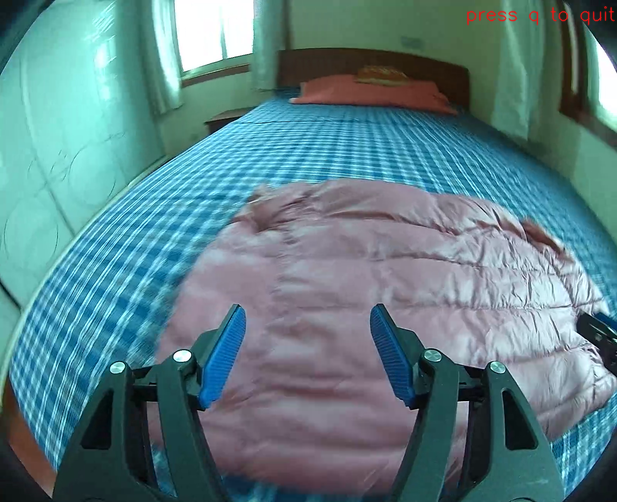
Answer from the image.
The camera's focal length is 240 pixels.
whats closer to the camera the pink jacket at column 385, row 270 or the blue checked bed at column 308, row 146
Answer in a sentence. Between the pink jacket at column 385, row 270 and the blue checked bed at column 308, row 146, the one more in the foreground is the pink jacket.
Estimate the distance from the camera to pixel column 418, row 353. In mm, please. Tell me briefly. Measured from the camera, pixel column 418, row 353 is 74mm away.
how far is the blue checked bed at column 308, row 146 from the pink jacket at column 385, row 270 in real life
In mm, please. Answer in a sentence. Measured point to point, the pink jacket at column 385, row 270 and the blue checked bed at column 308, row 146 are 473mm apart.
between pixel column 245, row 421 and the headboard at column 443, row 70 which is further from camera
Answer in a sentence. When pixel column 245, row 421 and the headboard at column 443, row 70 are compared by camera distance, the farther is the headboard at column 443, row 70.
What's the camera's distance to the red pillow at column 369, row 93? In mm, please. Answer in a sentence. From the viewpoint of this photo, the red pillow at column 369, row 93 is 1093mm away.
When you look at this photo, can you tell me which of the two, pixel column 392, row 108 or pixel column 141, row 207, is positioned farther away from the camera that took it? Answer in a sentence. Between pixel column 392, row 108 and pixel column 141, row 207, the greater distance from the camera belongs to pixel column 392, row 108.
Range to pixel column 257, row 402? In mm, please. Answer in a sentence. From where the picture was taken, pixel column 257, row 402 is about 138mm away.
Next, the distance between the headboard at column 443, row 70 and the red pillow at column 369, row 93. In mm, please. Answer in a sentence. From the headboard at column 443, row 70 to the red pillow at column 369, row 93 it is 806mm.
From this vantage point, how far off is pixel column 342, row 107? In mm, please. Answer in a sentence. Judging by eye, pixel column 342, row 107 is 1040mm from the camera.
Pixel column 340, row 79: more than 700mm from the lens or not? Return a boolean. True
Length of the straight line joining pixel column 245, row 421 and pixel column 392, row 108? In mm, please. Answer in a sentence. As the crow flies, pixel column 245, row 421 to pixel column 392, row 108 is 1367mm.
